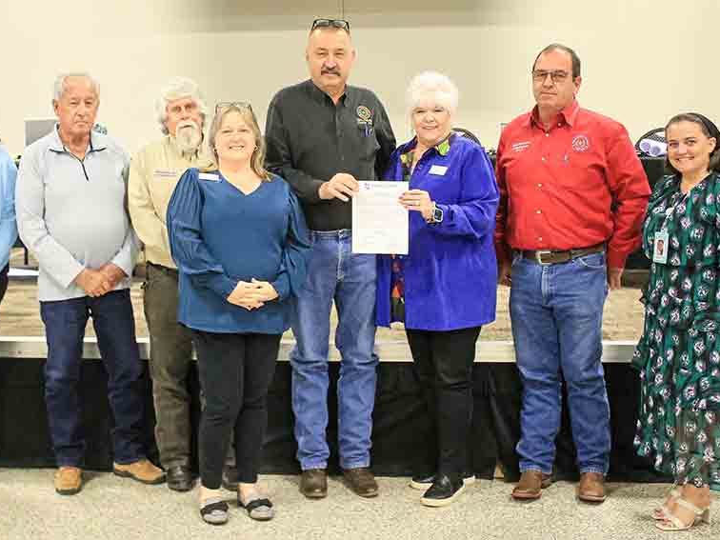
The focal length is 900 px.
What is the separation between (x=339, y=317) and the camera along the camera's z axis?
121 inches

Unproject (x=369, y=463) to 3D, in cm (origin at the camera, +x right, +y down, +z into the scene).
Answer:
(3, 69, 319)

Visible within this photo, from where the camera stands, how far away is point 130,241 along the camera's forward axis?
3096 mm

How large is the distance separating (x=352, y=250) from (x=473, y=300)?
0.42 meters

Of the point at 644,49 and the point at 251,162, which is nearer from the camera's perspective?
the point at 251,162

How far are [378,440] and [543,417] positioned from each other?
0.63m

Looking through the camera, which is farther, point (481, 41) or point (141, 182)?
point (481, 41)

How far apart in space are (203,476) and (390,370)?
0.81 metres

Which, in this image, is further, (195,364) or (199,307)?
(195,364)

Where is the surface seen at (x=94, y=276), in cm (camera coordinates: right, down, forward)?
(-89, 2, 297)

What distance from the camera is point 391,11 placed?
8234 millimetres

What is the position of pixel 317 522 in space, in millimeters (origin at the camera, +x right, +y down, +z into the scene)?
(-136, 809, 2866)

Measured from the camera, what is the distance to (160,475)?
3215mm

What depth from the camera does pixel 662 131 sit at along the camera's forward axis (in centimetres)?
664

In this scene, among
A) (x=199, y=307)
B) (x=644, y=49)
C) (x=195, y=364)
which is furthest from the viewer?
(x=644, y=49)

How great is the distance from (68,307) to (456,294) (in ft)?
4.31

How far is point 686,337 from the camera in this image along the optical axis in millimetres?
2779

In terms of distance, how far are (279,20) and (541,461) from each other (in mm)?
6152

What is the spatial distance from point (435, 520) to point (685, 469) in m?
0.79

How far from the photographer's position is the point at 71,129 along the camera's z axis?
295 cm

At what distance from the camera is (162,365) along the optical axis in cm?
312

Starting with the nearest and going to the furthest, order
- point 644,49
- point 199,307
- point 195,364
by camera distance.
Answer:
point 199,307, point 195,364, point 644,49

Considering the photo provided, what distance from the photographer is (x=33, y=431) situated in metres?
3.39
